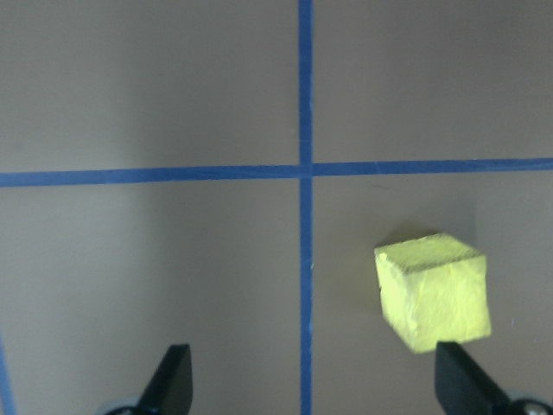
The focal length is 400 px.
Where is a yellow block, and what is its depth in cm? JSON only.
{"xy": [430, 276], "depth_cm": 26.9}
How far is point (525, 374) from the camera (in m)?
0.368
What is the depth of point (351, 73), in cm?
29.0
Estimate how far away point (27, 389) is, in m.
0.316
